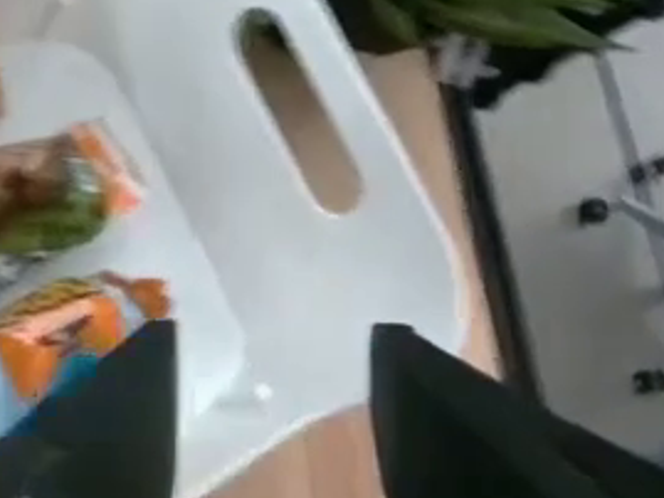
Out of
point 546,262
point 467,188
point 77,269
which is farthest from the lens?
point 546,262

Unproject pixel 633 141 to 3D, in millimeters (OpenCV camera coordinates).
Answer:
(732, -269, 2112)

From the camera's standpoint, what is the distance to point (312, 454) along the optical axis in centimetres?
24.4

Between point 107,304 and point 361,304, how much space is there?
6.2 cm

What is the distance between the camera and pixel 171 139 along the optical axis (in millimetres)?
231

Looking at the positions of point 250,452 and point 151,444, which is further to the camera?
point 250,452

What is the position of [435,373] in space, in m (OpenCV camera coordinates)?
(0.011, 0.014, 0.091)

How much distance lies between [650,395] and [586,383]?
0.219m

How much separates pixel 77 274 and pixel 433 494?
14.1 centimetres

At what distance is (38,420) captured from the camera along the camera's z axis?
7.3 centimetres

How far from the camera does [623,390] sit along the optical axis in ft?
5.773

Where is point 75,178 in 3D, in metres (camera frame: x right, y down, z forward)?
(-0.064, -0.018, 0.192)

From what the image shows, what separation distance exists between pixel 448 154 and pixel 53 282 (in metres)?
0.188

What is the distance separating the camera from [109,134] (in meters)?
0.214

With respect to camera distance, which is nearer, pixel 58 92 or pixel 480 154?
pixel 58 92

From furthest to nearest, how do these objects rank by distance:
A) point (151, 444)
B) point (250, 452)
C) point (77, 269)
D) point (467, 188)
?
1. point (467, 188)
2. point (77, 269)
3. point (250, 452)
4. point (151, 444)

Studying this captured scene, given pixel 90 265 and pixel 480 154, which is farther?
pixel 480 154

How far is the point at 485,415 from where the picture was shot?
0.080 meters

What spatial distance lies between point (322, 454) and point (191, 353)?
0.053 meters

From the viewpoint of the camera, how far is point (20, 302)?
17.7 centimetres

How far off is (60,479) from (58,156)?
0.144 m

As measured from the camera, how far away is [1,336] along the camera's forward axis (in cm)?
16.7

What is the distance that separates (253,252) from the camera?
0.739 ft
